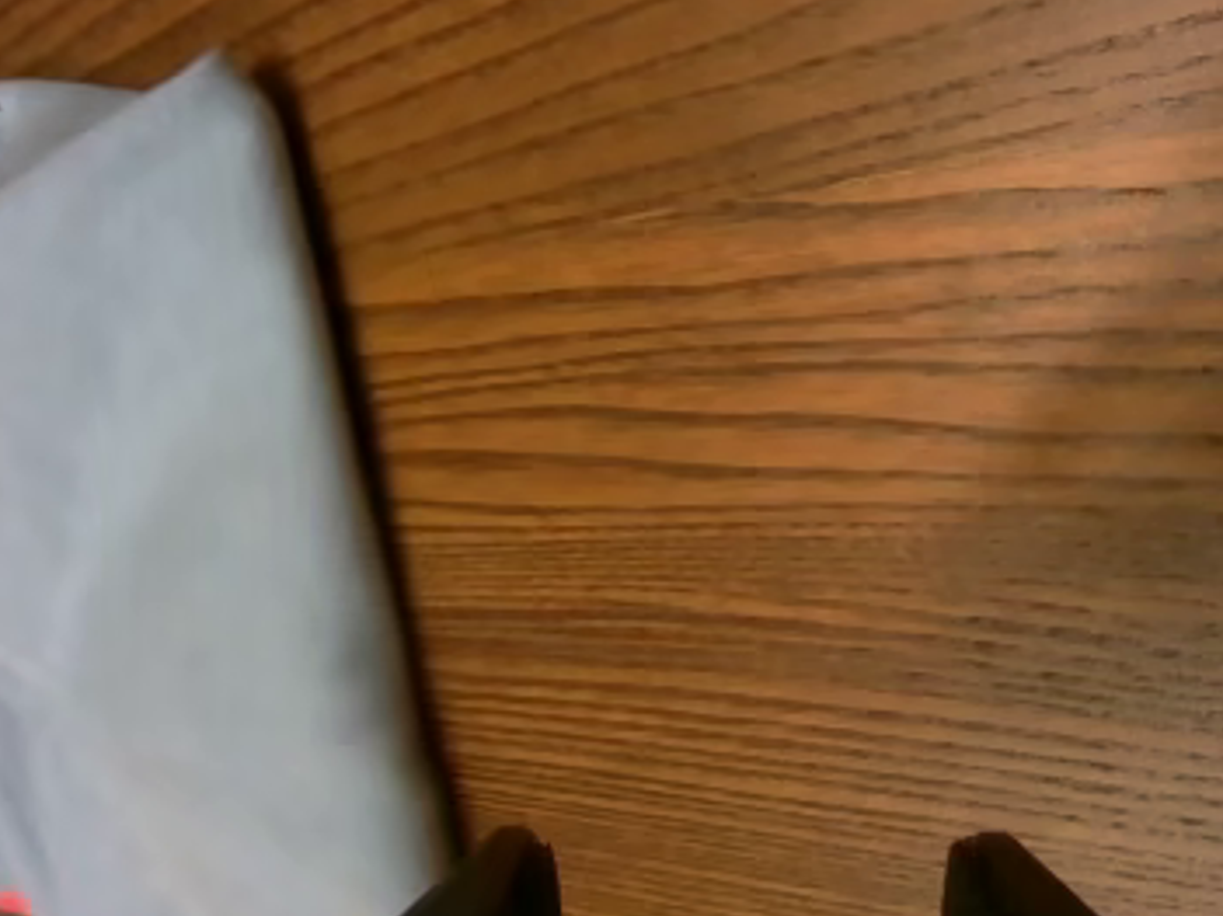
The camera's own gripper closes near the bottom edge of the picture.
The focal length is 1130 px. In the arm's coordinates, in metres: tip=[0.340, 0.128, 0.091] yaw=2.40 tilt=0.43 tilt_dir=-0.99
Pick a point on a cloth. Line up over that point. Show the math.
Cloth: at (26, 677)
Where the gripper would land: (1004, 514)
Error right in the picture: about -0.248 m
Error up in the picture: about -0.081 m
Picture right, in the arm's axes = (cos(yaw), sin(yaw)) = (cos(2.40), sin(2.40)) = (-0.737, 0.675)
Picture up, in the arm's axes = (-sin(yaw), cos(yaw)) = (-0.675, -0.737)
Move = error right * picture right + error up * picture up = -0.248 * (-0.737, 0.675) + (-0.081) * (-0.675, -0.737) = (0.237, -0.108) m
Goal = tip + move = (0.340, 0.128) + (0.237, -0.108) = (0.577, 0.020) m
Distance to move = sqrt(0.237^2 + (-0.108)^2) = 0.260 m
Already lined up (within 0.02 m)? 0.260 >= 0.02, so no
